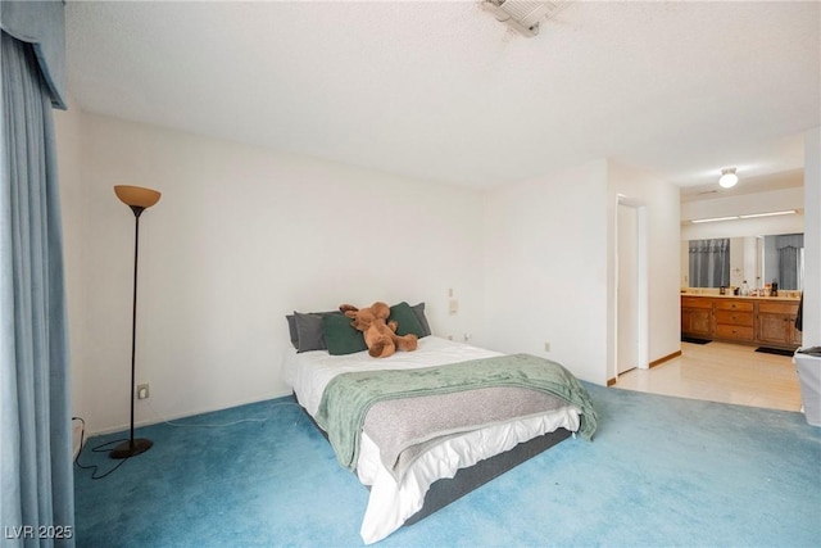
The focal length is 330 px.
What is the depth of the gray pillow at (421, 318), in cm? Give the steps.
Edges: (418, 303), (429, 335)
Actual size ≈ 40.1 cm
Size in the image = √((429 - 418)² + (335 - 303)²) = 34 px
Distance = focal length × actual size / size in the image = 330 × 40.1 / 34 = 389.2 cm
